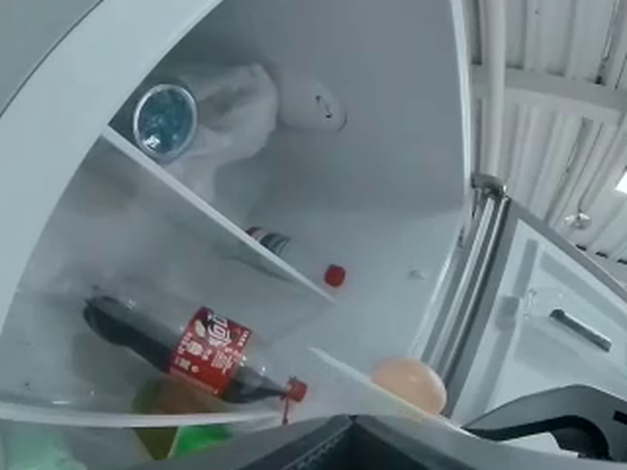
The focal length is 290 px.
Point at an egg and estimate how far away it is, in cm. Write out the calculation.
Pixel: (406, 386)
Endpoints: (378, 364), (445, 397)
Apparent size = √((445 − 378)² + (397 − 364)²) = 75 px
Physical size ≈ 5.3 cm
Distance from the camera = focal length × physical size / apparent size = 290 × 5.3 / 75 = 20.5 cm
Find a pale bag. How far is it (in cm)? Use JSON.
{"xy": [243, 106], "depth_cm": 30.6}
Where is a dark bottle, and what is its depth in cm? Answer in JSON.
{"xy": [187, 355], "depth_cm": 32.3}
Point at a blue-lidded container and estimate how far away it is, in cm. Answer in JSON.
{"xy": [169, 120], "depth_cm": 19.7}
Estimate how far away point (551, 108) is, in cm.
143.2
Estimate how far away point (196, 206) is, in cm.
22.5
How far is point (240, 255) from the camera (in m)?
0.54
